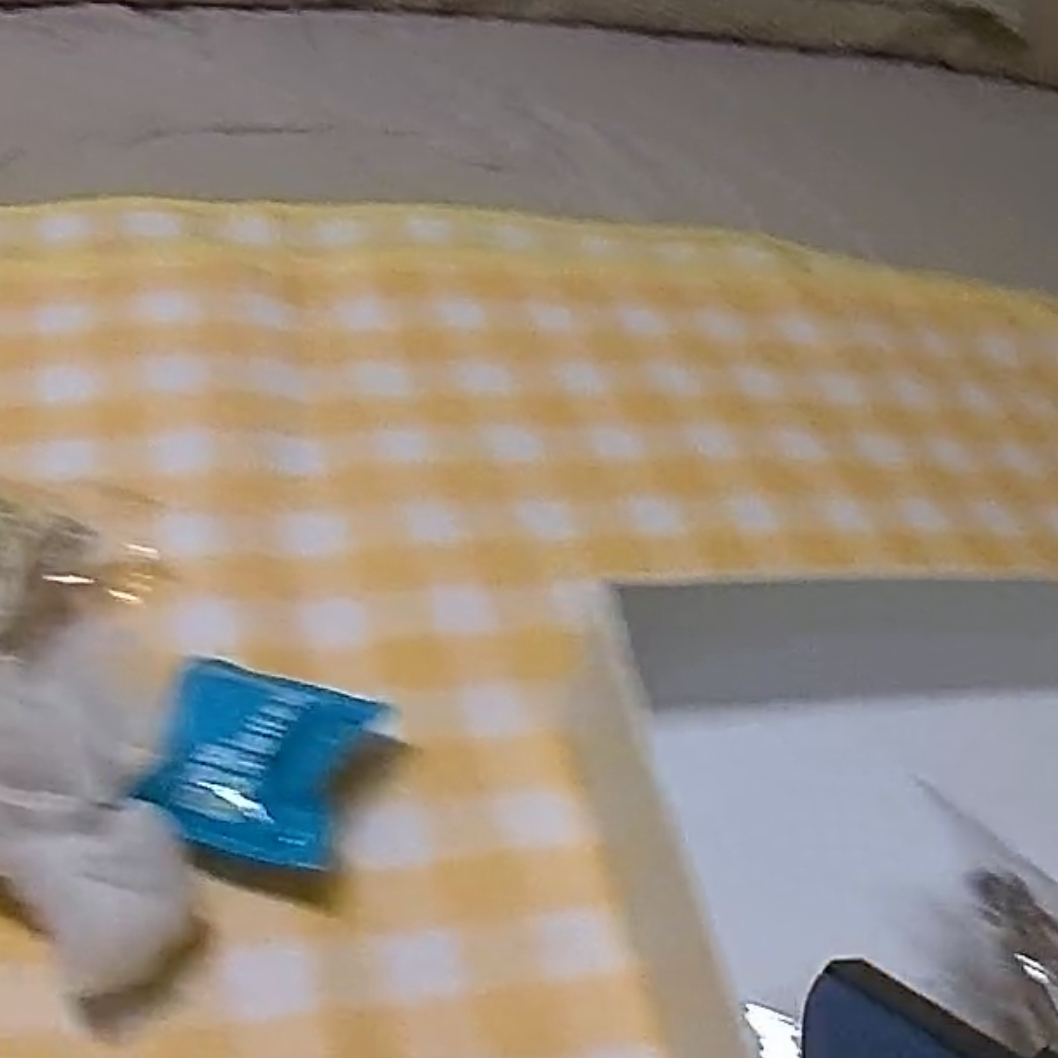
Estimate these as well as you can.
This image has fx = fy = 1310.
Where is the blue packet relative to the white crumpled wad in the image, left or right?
right
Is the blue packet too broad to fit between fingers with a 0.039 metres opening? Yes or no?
yes
